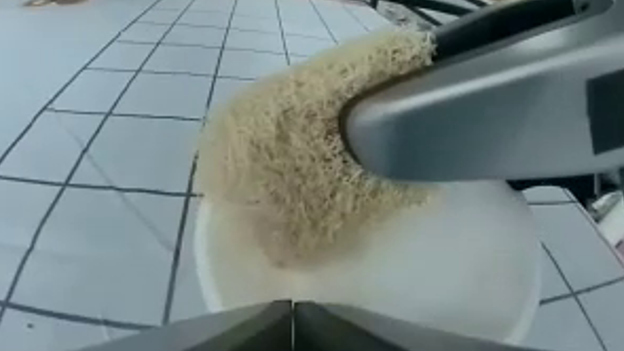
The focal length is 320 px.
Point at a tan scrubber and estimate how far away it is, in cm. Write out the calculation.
Position in the image: (278, 170)
Opposite edges: (293, 65), (367, 229)
Size in the image = sqrt((367 - 293)**2 + (229 - 65)**2) = 180 px
Real size ~ 5.7 cm
Distance = focal length * real size / size in the image = 320 * 5.7 / 180 = 10.1 cm
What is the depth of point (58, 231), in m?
0.126
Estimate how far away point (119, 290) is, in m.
0.111
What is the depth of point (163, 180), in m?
0.162
